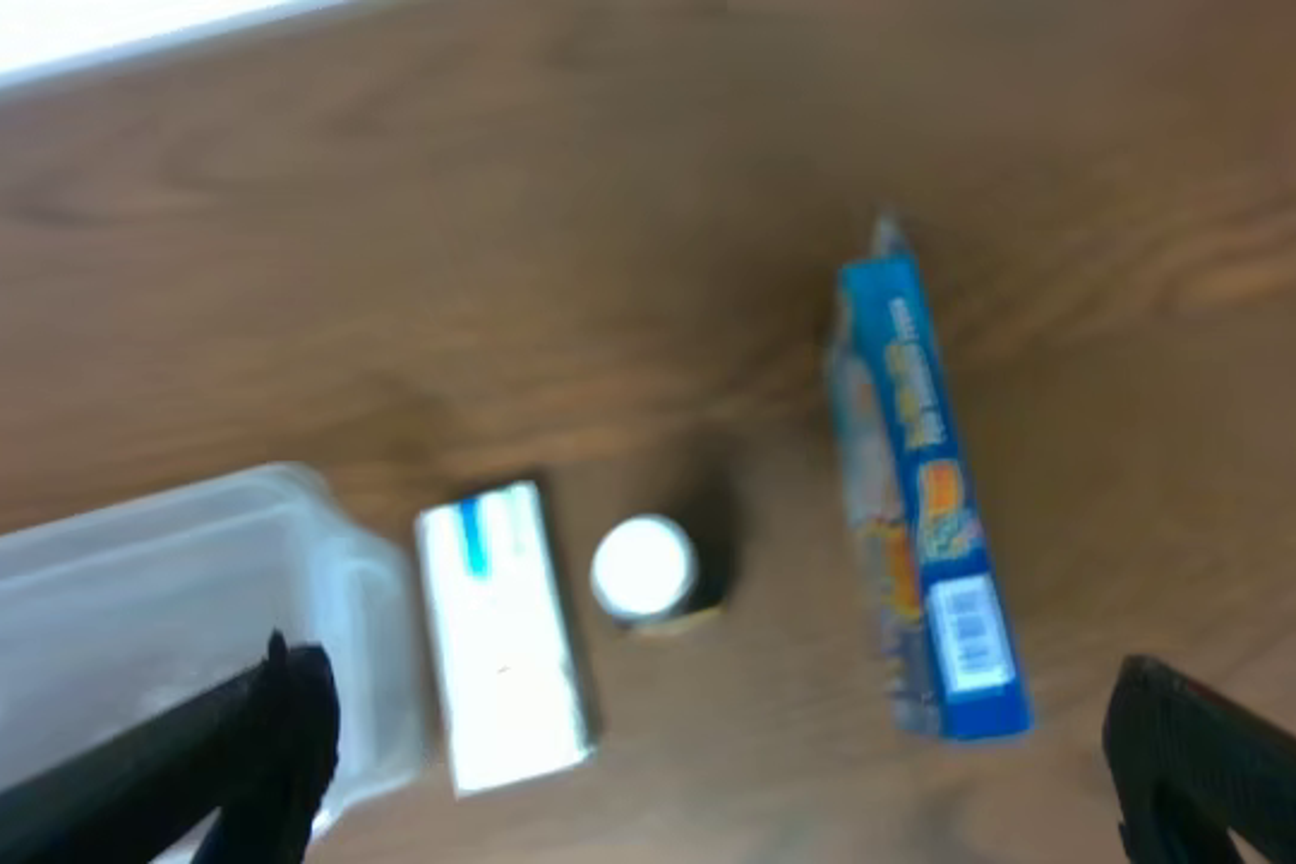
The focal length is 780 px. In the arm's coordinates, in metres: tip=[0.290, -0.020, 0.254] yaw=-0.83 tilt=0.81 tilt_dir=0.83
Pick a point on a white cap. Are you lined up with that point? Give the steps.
White cap: pixel (644, 560)
Going straight down, the gripper lands at: (780, 731)
Error right in the picture: about -0.041 m
Error up in the picture: about 0.053 m
Picture right, in the arm's axes = (cos(yaw), sin(yaw)) = (cos(-0.83), sin(-0.83)) = (0.675, -0.738)
Picture up, in the arm's axes = (-sin(yaw), cos(yaw)) = (0.738, 0.675)
Move = error right * picture right + error up * picture up = -0.041 * (0.675, -0.738) + 0.053 * (0.738, 0.675) = (0.011, 0.066) m
Goal = tip + move = (0.290, -0.020) + (0.011, 0.066) = (0.301, 0.046) m
Length of the move = sqrt(0.011^2 + 0.066^2) = 0.067 m
Lined up (within 0.02 m)? 0.067 >= 0.02, so no
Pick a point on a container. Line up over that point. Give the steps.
Container: pixel (128, 601)
Going straight down, the gripper lands at: (780, 731)
Error right in the picture: about -0.319 m
Error up in the picture: about 0.056 m
Picture right, in the arm's axes = (cos(yaw), sin(yaw)) = (cos(-0.83), sin(-0.83)) = (0.675, -0.738)
Picture up, in the arm's axes = (-sin(yaw), cos(yaw)) = (0.738, 0.675)
Move = error right * picture right + error up * picture up = -0.319 * (0.675, -0.738) + 0.056 * (0.738, 0.675) = (-0.174, 0.273) m
Goal = tip + move = (0.290, -0.020) + (-0.174, 0.273) = (0.116, 0.253) m
Length of the move = sqrt((-0.174)^2 + 0.273^2) = 0.324 m
Lined up already (within 0.02 m)? 0.324 >= 0.02, so no
